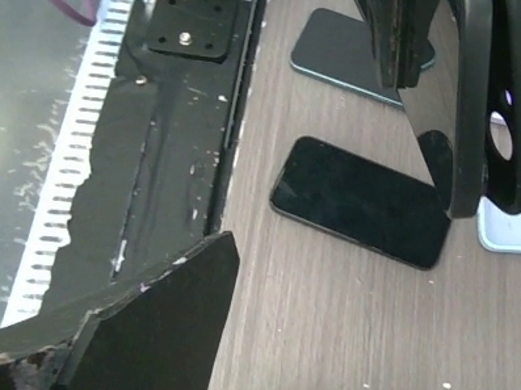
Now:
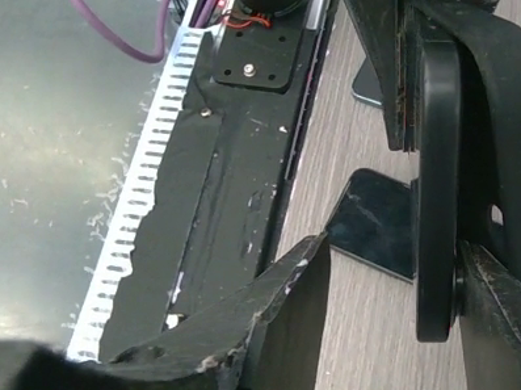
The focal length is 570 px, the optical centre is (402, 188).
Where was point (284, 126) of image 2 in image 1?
[223, 95]
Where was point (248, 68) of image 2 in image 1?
[184, 37]
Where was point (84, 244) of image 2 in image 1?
[12, 215]
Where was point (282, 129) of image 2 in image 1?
[222, 98]
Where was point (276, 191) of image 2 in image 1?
[218, 158]
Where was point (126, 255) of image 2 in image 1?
[62, 225]
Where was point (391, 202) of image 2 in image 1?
[334, 168]
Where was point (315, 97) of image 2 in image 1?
[253, 68]
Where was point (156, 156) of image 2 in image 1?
[89, 124]
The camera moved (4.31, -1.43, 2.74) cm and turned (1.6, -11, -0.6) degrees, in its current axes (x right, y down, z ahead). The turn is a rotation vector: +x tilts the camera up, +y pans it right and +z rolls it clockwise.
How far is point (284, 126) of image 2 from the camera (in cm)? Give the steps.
Match in image 1: (223, 95)
Lens distortion: small
Without the rotation = (223, 95) rotated by (-1.6, 11, 0.6) degrees = (339, 113)
Disparity in x = 339 − 284 = 55 px
Pixels from centre = 339 − 402 = -63 px
Depth = (focal length × move right − pixels from centre × move ahead) / disparity = (570 × 4.31 − (-63) × 2.74) / 55 = (2456.7 − (-172.62)) / 55 = 2629.32 / 55 = 47.8 cm
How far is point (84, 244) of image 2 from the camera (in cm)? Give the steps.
Match in image 1: (12, 215)
Lens distortion: small
Without the rotation = (12, 215) rotated by (-1.6, 11, 0.6) degrees = (155, 224)
Disparity in x = 155 − 84 = 71 px
Pixels from centre = 155 − 402 = -247 px
Depth = (focal length × move right − pixels from centre × move ahead) / disparity = (570 × 4.31 − (-247) × 2.74) / 71 = (2456.7 − (-676.78)) / 71 = 3133.48 / 71 = 44.1 cm
